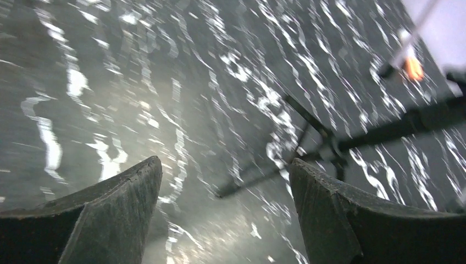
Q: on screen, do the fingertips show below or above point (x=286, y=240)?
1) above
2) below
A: 1
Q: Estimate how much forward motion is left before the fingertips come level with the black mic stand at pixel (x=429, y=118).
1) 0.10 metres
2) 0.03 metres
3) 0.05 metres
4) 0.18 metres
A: 2
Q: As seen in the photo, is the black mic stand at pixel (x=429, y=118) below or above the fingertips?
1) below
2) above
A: 2
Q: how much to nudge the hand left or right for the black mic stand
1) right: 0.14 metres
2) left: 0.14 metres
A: 1
